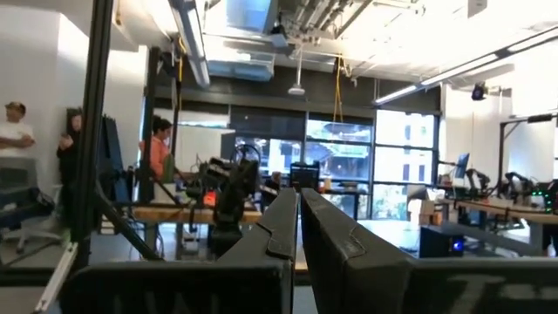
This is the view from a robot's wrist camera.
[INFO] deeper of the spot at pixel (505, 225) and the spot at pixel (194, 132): spot at pixel (194, 132)
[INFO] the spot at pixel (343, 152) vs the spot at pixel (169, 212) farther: spot at pixel (343, 152)
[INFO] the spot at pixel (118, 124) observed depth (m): 3.58
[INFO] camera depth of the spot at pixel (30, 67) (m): 3.24
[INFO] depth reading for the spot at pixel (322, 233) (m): 0.07
